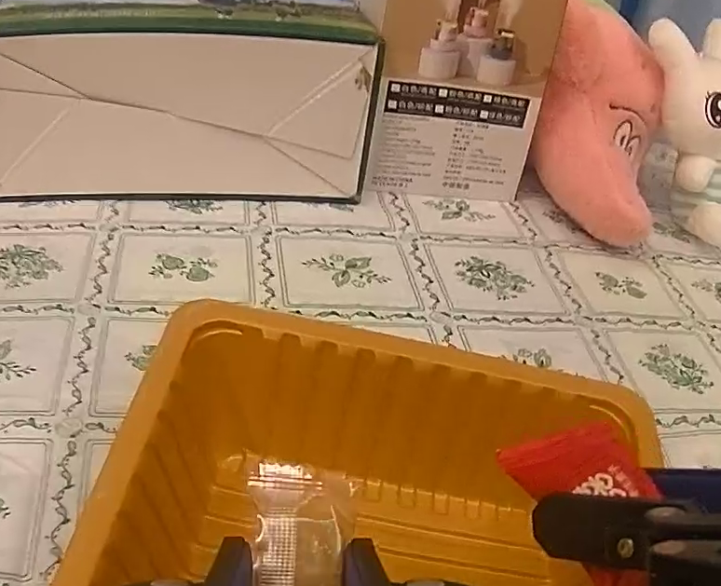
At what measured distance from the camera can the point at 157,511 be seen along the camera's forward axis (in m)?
0.239

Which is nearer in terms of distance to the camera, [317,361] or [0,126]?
[317,361]

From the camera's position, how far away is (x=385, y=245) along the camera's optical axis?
1.552ft

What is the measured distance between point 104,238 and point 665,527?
1.253 ft

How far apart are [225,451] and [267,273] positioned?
146 mm

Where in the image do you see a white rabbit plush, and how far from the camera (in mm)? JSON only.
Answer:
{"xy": [707, 123], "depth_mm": 514}

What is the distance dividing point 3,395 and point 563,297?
13.80 inches

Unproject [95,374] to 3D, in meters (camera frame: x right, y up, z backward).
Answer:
(-0.134, -0.040, -0.334)

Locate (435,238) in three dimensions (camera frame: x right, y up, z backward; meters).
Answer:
(0.053, 0.039, -0.490)

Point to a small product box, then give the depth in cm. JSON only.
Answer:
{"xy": [455, 76], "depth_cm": 48.6}

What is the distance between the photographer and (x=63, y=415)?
1.017ft

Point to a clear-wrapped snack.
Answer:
(297, 542)

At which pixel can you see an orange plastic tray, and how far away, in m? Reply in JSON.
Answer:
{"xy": [320, 374], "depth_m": 0.296}

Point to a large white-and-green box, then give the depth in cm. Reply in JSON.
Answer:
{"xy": [171, 104], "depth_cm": 43.7}

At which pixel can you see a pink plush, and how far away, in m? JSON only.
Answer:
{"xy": [600, 151], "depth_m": 0.522}

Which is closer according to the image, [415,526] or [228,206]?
[415,526]

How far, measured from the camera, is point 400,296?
428 millimetres

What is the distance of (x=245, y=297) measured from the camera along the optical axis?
401mm

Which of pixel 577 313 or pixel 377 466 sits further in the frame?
pixel 577 313

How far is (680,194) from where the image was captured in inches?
22.30

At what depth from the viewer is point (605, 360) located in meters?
0.413

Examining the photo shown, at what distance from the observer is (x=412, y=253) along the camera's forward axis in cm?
47.0

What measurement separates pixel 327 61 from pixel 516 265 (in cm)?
18.9
